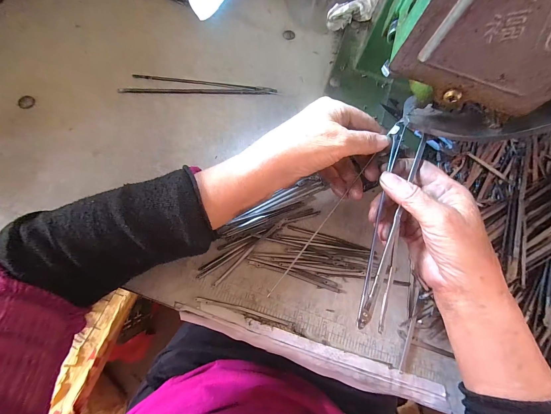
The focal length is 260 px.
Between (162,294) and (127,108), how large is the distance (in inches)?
8.65

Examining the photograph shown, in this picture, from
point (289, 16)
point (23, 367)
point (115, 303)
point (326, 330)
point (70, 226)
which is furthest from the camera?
point (115, 303)

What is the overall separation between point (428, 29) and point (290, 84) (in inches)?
8.68

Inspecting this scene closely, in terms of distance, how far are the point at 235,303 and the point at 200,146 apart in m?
0.178

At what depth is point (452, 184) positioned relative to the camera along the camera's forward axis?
21.4 centimetres

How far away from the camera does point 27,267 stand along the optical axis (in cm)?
16.5

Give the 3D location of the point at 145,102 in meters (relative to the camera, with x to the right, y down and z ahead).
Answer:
(-0.158, -0.126, 0.310)

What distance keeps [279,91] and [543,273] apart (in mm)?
345

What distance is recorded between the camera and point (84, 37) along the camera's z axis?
13.50 inches

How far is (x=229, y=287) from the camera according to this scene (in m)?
0.251

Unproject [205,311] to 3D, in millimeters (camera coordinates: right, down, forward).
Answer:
(-66, 99, 242)

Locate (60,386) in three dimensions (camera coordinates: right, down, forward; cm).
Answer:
(-31.3, 26.1, 37.2)

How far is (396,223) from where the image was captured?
8.62 inches

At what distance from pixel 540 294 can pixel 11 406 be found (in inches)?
15.92

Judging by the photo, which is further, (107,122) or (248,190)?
(107,122)

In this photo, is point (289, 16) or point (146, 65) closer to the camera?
point (146, 65)

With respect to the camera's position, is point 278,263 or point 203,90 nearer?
point 278,263

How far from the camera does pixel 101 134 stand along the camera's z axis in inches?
11.55

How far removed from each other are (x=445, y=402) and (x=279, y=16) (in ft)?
1.641

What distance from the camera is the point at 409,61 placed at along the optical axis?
152mm

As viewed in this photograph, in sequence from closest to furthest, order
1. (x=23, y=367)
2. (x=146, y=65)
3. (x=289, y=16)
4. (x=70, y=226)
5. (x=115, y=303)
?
(x=23, y=367)
(x=70, y=226)
(x=146, y=65)
(x=289, y=16)
(x=115, y=303)

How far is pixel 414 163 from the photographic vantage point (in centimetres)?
23.0

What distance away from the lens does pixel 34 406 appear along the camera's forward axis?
14.1 centimetres
